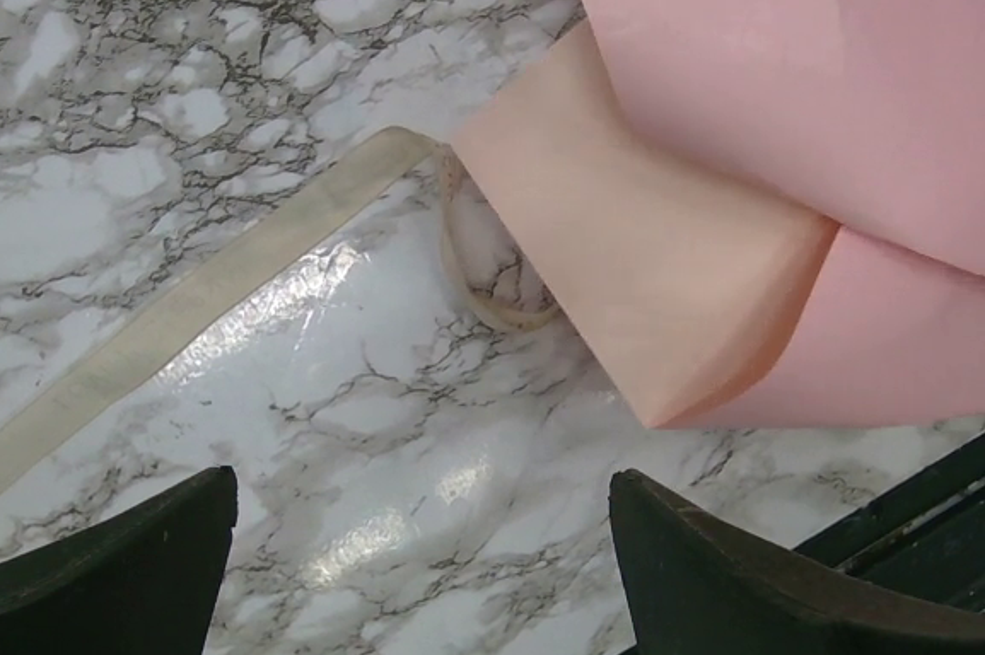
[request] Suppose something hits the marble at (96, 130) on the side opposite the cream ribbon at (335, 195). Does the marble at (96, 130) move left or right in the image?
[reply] Right
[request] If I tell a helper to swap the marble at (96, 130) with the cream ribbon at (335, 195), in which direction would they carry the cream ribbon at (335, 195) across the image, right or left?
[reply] Left
